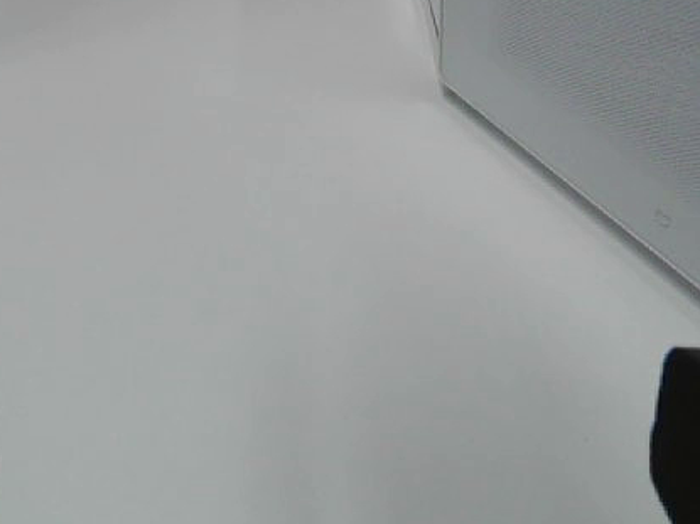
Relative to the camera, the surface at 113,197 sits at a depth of 49.9 cm.
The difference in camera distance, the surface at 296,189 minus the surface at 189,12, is -11.8 cm.
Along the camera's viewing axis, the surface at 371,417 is 40.1 cm out.
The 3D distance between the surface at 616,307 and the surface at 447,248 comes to 9.1 cm.
